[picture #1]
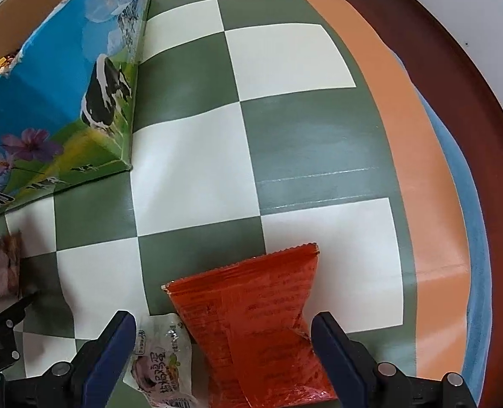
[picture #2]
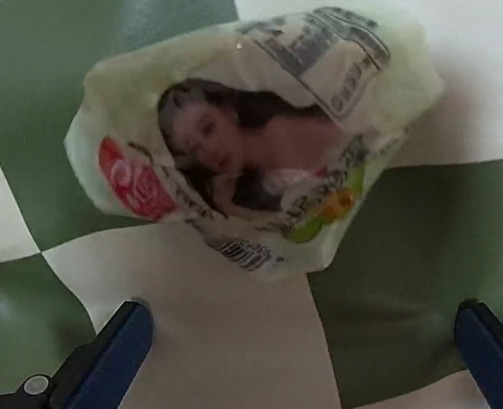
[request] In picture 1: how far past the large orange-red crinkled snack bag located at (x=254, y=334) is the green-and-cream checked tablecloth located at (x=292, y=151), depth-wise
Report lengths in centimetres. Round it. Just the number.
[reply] 4
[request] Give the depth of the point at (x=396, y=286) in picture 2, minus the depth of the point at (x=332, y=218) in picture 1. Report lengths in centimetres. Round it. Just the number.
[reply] -5
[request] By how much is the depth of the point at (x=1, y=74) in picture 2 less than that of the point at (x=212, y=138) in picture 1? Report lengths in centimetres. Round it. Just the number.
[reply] 7
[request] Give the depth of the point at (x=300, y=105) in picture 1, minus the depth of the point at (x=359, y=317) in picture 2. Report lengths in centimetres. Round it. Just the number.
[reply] 6
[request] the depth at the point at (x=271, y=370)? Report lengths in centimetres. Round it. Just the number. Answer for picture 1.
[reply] 11
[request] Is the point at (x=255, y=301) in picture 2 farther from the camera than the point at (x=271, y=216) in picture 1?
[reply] no
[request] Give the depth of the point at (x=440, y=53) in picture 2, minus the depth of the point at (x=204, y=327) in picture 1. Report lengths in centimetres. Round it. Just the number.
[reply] -5
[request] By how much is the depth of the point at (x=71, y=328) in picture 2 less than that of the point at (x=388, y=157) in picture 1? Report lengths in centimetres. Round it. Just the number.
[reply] 3
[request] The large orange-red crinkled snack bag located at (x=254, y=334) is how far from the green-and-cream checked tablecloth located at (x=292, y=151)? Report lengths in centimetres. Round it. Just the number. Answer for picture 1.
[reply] 10
